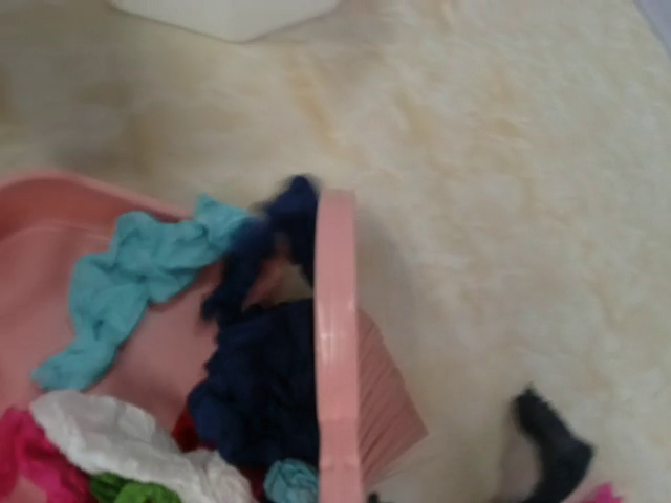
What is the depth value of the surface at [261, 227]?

199 mm.

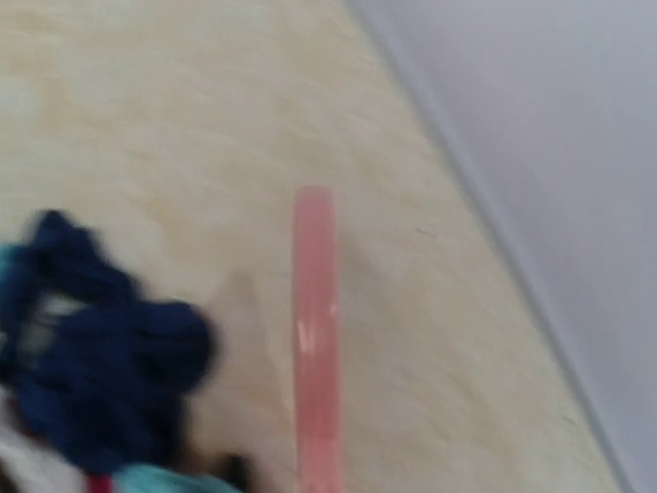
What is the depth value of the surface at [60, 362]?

186 mm.

